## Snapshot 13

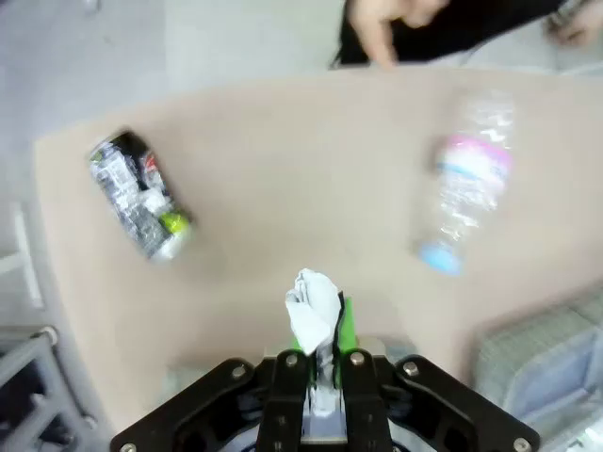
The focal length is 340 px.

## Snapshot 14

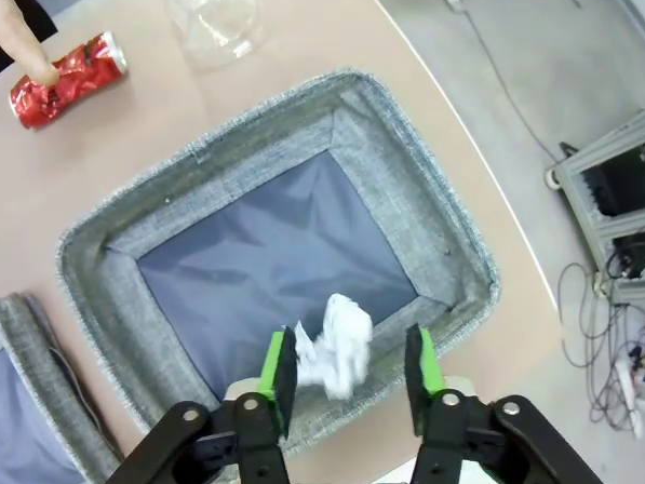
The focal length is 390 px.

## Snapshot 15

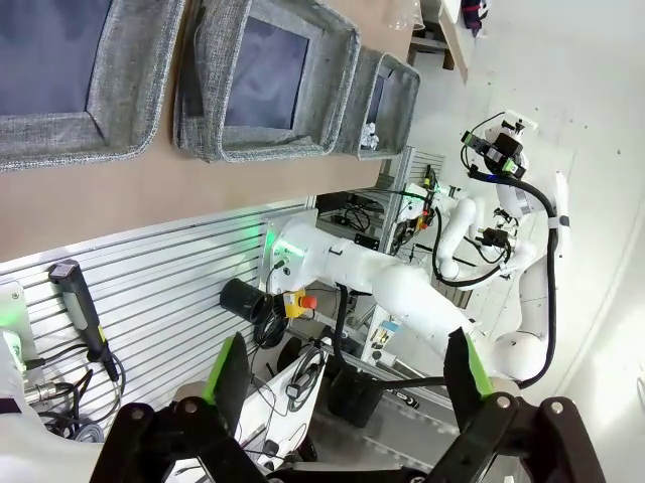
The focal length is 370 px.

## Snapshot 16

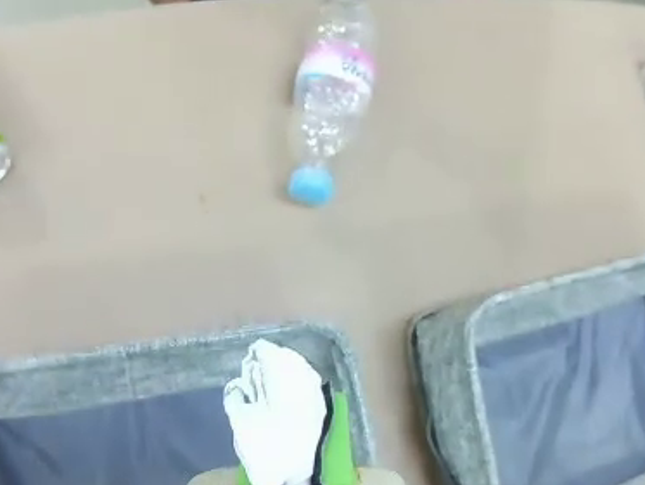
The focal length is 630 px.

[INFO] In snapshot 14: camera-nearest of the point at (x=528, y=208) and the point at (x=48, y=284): The point at (x=48, y=284)
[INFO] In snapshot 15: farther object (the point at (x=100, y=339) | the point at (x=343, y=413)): The point at (x=343, y=413)
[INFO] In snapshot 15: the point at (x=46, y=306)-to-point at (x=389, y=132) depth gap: 48.9 cm
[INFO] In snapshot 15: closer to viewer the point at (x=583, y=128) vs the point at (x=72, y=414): The point at (x=72, y=414)
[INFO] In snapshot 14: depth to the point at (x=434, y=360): 12.0 cm
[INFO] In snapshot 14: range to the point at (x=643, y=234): 113.9 cm
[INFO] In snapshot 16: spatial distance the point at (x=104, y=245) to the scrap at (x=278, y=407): 33.7 cm
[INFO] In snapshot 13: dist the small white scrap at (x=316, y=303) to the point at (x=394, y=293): 21.4 cm
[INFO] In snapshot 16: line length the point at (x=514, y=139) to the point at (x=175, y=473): 39.2 cm
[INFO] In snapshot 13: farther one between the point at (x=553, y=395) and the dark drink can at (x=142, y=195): The point at (x=553, y=395)
